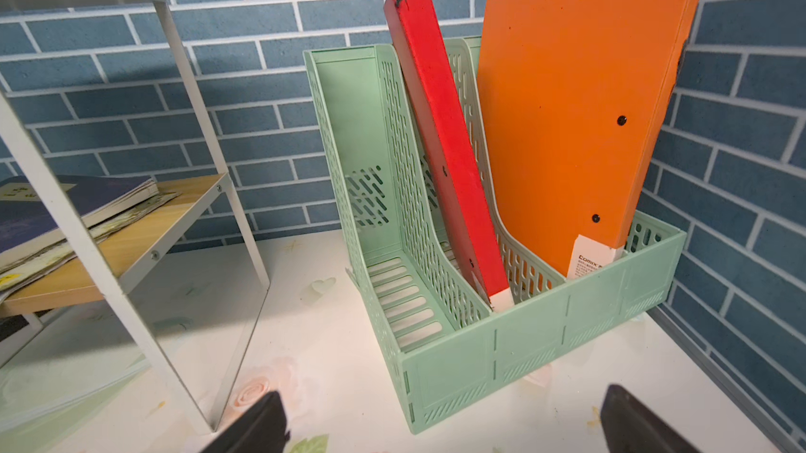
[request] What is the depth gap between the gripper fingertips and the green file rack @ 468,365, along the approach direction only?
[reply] 12.7 cm ahead.
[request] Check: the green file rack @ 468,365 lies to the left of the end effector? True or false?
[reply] False
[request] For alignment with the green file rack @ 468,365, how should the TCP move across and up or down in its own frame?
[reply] Shift 2.7 cm right and 13.6 cm down.
